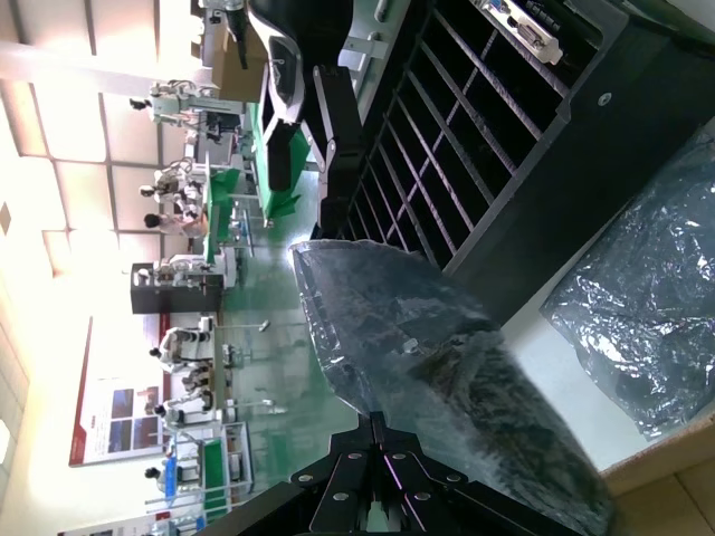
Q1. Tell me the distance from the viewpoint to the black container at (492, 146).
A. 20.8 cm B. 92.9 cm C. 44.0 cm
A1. C. 44.0 cm

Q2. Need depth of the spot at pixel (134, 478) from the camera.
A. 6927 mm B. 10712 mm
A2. A. 6927 mm

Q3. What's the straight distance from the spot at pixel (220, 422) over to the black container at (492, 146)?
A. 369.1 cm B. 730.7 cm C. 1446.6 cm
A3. B. 730.7 cm

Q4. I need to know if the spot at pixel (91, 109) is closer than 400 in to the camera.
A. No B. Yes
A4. B. Yes

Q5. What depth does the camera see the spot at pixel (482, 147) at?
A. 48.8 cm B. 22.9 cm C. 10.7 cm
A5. A. 48.8 cm

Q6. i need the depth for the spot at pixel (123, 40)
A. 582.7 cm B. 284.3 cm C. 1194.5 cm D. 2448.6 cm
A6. A. 582.7 cm

